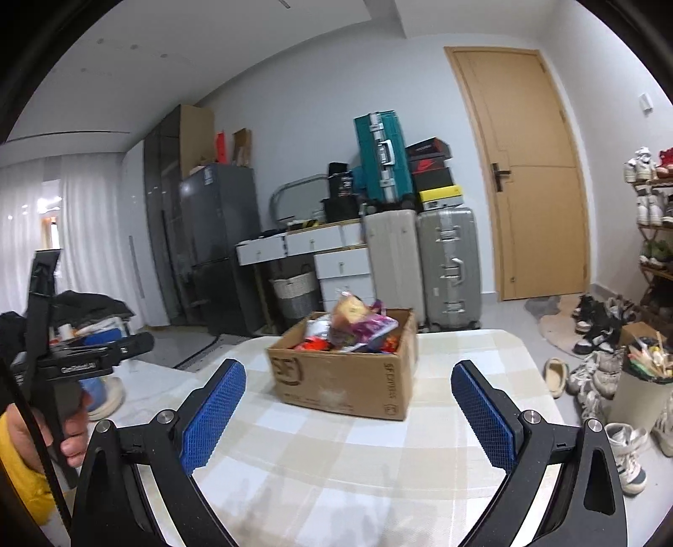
Between the surface at [355, 378] and the surface at [154, 241], what's the distance? Roughly is fine. Reply in plain English.
=> Around 3.2 m, point to point.
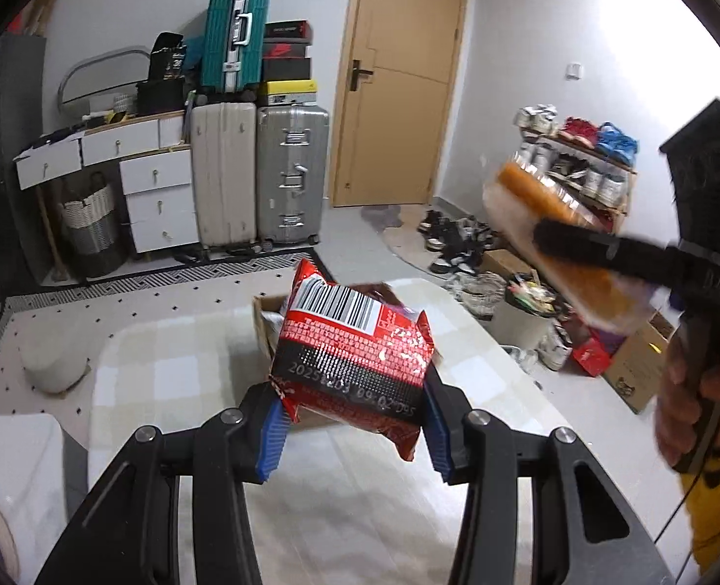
Between the surface at [272, 113] and the surface at [278, 493], what's the distance? Roughly is fine. Reply in plain English.
=> Around 1.7 m, point to point.
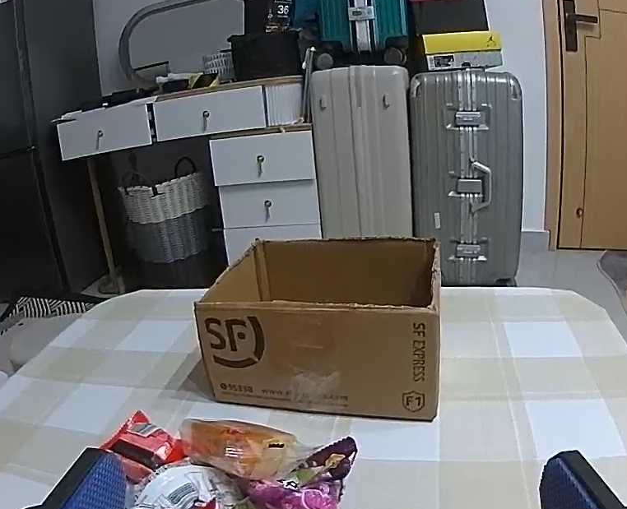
Between the surface at [247, 195] and the surface at [435, 400], what's the distance? Roughly is fine. Reply in plain English.
=> Around 1.5 m, point to point.
